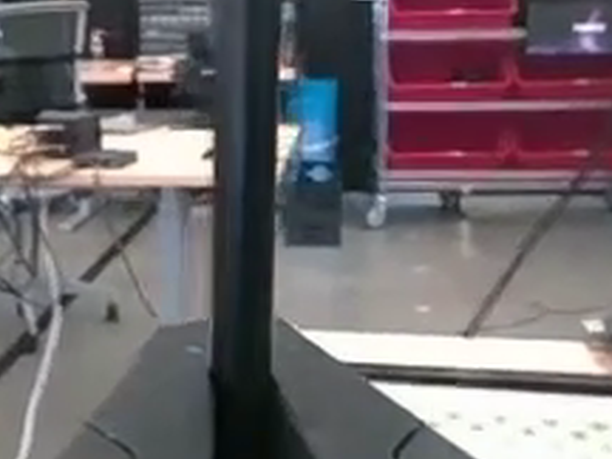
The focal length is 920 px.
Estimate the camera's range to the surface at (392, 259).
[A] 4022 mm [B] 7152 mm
[A]
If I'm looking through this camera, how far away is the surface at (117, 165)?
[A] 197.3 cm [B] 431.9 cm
[A]
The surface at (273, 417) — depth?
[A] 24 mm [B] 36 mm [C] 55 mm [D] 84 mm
[D]
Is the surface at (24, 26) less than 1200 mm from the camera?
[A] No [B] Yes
[A]
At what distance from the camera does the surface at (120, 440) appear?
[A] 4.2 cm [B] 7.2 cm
[B]
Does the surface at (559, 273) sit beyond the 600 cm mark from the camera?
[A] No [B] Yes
[A]
